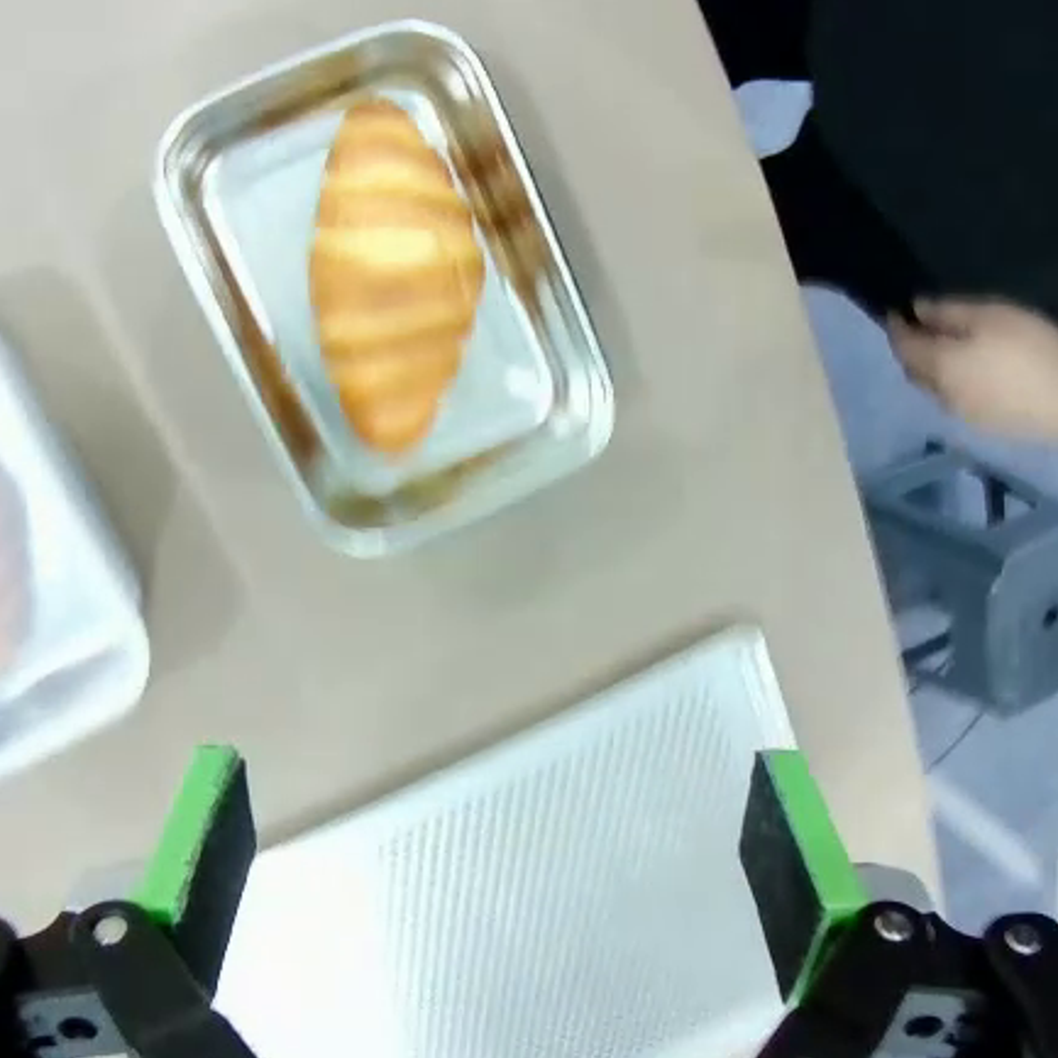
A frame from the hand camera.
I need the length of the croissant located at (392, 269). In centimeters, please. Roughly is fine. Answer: About 13 centimeters.
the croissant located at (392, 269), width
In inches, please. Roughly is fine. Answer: About 3 inches.
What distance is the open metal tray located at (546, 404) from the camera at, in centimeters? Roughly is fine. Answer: About 39 centimeters.
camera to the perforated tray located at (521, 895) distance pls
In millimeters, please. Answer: About 453 millimeters.
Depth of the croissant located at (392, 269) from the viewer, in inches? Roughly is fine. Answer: About 12 inches.
